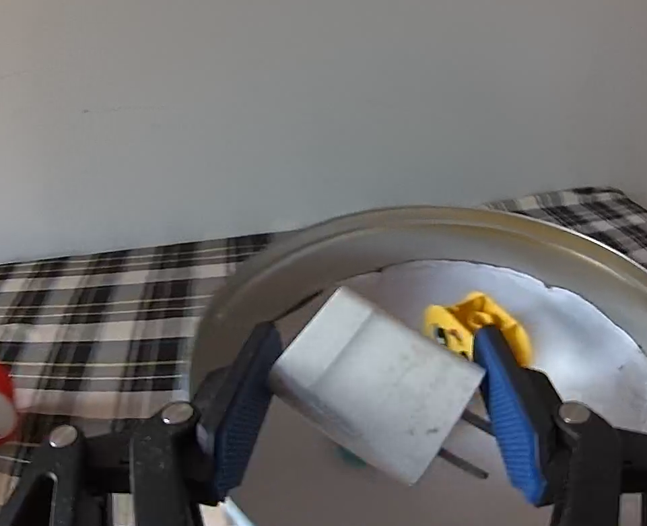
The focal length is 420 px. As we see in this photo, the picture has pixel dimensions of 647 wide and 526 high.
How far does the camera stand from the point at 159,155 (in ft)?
1.100

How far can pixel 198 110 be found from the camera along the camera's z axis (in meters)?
0.322

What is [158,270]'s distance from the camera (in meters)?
0.337

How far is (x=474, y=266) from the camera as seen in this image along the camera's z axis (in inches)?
11.56

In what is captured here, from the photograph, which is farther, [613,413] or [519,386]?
[613,413]

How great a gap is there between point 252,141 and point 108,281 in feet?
0.580

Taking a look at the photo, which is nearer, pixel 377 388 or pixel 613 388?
pixel 377 388

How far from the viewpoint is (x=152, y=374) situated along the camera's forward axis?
0.238 m

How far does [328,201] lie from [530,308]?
8.30 inches

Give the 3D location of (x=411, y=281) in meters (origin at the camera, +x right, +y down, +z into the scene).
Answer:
(0.063, 0.014, 0.293)

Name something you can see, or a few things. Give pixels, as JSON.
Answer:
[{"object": "yellow toy", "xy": [483, 321]}]

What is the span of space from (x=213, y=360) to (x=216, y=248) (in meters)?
0.197

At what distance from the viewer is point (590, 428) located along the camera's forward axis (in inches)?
2.57

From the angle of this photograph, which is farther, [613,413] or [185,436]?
[613,413]

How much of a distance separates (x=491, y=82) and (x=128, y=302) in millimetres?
384

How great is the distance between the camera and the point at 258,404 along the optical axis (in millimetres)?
98

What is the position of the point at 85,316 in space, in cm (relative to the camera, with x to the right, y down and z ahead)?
(-18.7, 4.5, 28.2)

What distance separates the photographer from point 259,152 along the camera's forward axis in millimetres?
352
